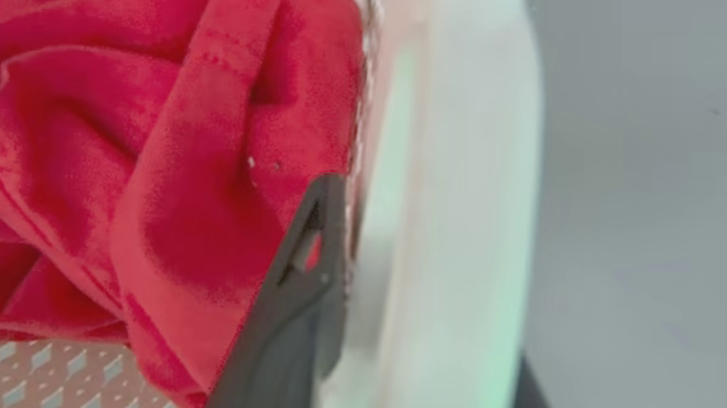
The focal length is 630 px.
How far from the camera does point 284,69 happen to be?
145 millimetres

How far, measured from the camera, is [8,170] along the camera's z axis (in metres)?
0.137

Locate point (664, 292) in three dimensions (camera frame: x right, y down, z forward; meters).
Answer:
(0.109, 0.032, 0.231)

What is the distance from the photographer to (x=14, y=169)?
13.7cm

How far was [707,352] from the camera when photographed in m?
0.237

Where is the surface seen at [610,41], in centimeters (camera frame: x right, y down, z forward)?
(8.1, -5.4, 20.3)

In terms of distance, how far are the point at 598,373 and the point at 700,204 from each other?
0.073 metres

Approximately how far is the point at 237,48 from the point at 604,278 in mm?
160

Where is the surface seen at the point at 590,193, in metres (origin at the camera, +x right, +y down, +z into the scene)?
(0.080, -0.004, 0.222)

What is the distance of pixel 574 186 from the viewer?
0.222 m

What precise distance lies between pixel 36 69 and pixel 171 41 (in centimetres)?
3.1

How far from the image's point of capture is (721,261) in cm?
22.6

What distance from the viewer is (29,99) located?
14.0cm

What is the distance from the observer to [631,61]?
0.672ft

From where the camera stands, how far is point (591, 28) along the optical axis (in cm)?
20.2

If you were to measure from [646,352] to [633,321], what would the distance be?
14mm
